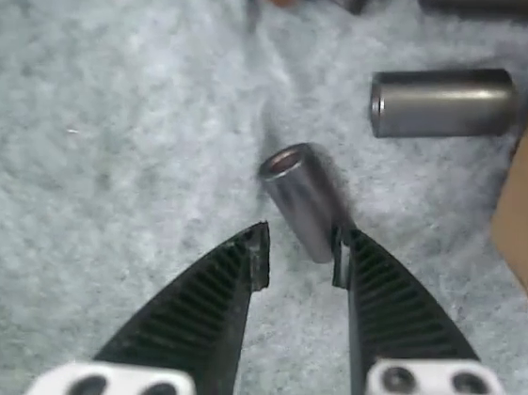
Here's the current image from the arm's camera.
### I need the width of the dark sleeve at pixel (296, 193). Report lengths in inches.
0.8 in

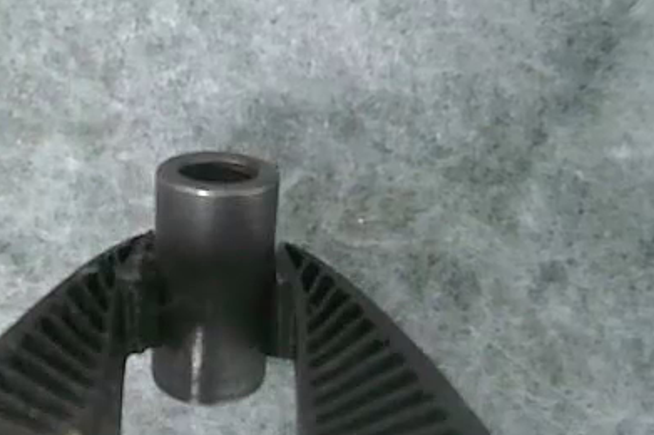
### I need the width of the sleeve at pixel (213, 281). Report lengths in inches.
0.7 in

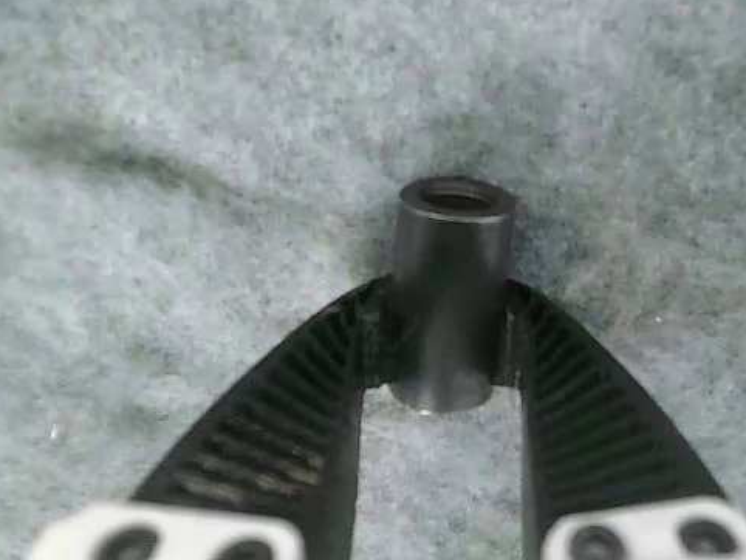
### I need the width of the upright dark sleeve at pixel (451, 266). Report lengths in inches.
0.7 in

